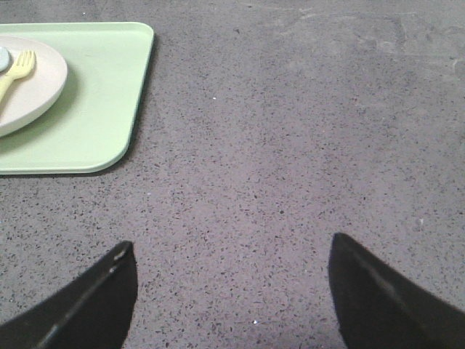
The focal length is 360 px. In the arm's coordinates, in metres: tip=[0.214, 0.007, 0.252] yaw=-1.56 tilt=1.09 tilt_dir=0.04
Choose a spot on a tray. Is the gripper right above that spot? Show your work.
Tray: at (81, 136)
Where the gripper would land: below the picture
Gap right in the picture ≈ -0.163 m
Gap up in the picture ≈ 0.212 m
Picture right, in the arm's axes = (cos(yaw), sin(yaw)) = (cos(-1.56), sin(-1.56)) = (0.011, -1.000)
Picture up, in the arm's axes = (-sin(yaw), cos(yaw)) = (1.000, 0.011)
Move = gap right · picture right + gap up · picture up = -0.163 · (0.011, -1.000) + 0.212 · (1.000, 0.011) = (0.210, 0.165) m
New position = tip + move = (0.214, 0.007) + (0.210, 0.165) = (0.424, 0.172) m
Length of the move = √(0.210² + 0.165²) = 0.267 m
Lined up (within 0.02 m)? 0.267 ≥ 0.02, so no
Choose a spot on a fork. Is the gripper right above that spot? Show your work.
Fork: at (23, 65)
Where the gripper would land: below the picture
Gap right in the picture ≈ -0.260 m
Gap up in the picture ≈ 0.329 m
Picture right, in the arm's axes = (cos(yaw), sin(yaw)) = (cos(-1.56), sin(-1.56)) = (0.011, -1.000)
Picture up, in the arm's axes = (-sin(yaw), cos(yaw)) = (1.000, 0.011)
Move = gap right · picture right + gap up · picture up = -0.260 · (0.011, -1.000) + 0.329 · (1.000, 0.011) = (0.326, 0.264) m
New position = tip + move = (0.214, 0.007) + (0.326, 0.264) = (0.540, 0.271) m
Length of the move = √(0.326² + 0.264²) = 0.419 m
Lined up (within 0.02 m)? 0.419 ≥ 0.02, so no
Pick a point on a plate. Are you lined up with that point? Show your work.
Plate: at (31, 94)
Where the gripper would land: below the picture
Gap right in the picture ≈ -0.234 m
Gap up in the picture ≈ 0.276 m
Picture right, in the arm's axes = (cos(yaw), sin(yaw)) = (cos(-1.56), sin(-1.56)) = (0.011, -1.000)
Picture up, in the arm's axes = (-sin(yaw), cos(yaw)) = (1.000, 0.011)
Move = gap right · picture right + gap up · picture up = -0.234 · (0.011, -1.000) + 0.276 · (1.000, 0.011) = (0.273, 0.237) m
New position = tip + move = (0.214, 0.007) + (0.273, 0.237) = (0.487, 0.244) m
Length of the move = √(0.273² + 0.237²) = 0.362 m
Lined up (within 0.02 m)? 0.362 ≥ 0.02, so no
